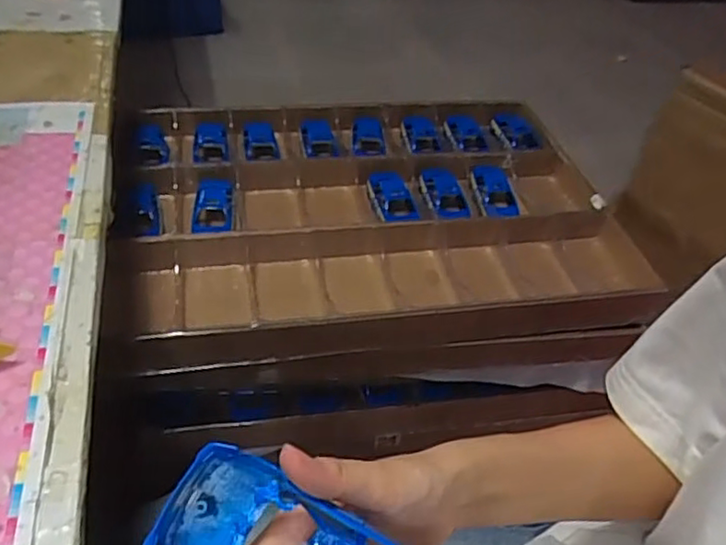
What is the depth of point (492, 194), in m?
0.892
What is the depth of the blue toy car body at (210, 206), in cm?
82.2
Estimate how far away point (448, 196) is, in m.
0.842
